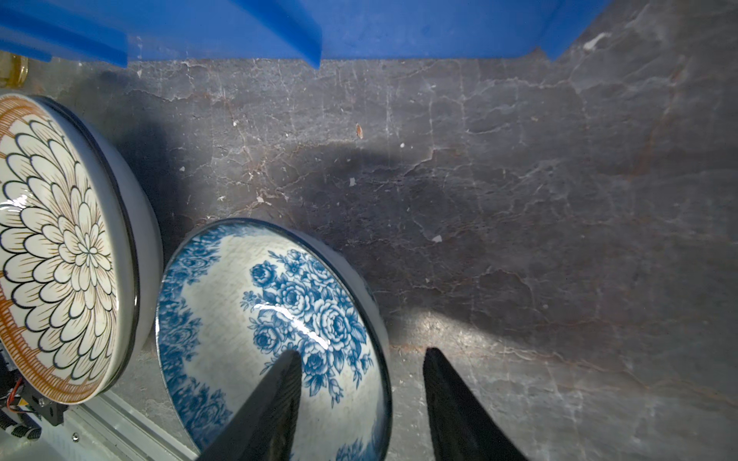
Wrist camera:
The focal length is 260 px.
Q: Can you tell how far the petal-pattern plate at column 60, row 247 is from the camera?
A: roughly 227 mm
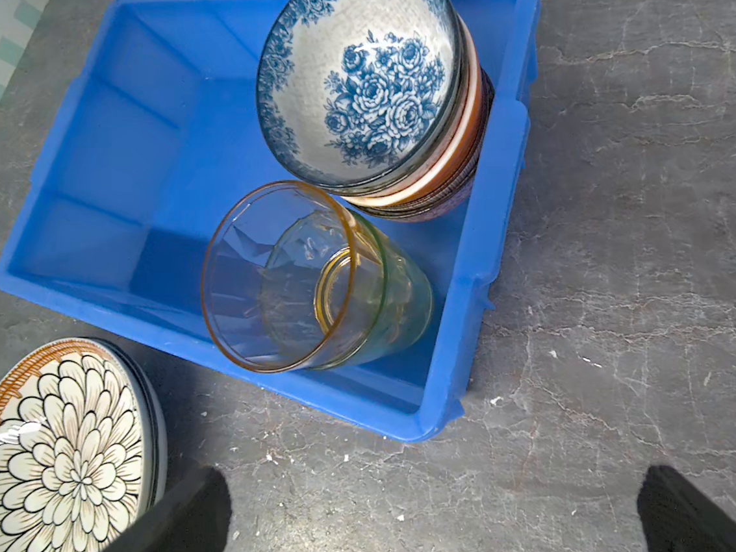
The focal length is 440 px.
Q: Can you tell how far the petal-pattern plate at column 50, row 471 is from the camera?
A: roughly 423 mm
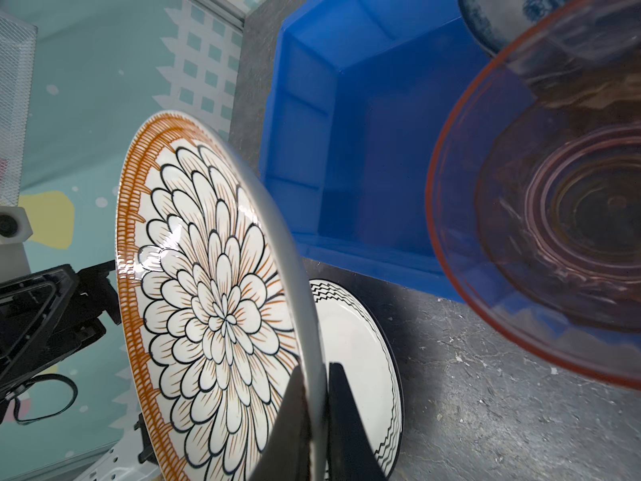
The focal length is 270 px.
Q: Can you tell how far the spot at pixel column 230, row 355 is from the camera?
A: roughly 170 mm
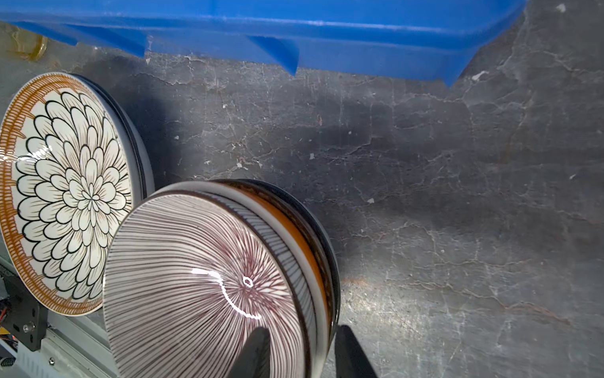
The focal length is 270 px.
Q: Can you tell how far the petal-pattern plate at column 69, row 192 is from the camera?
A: roughly 284 mm
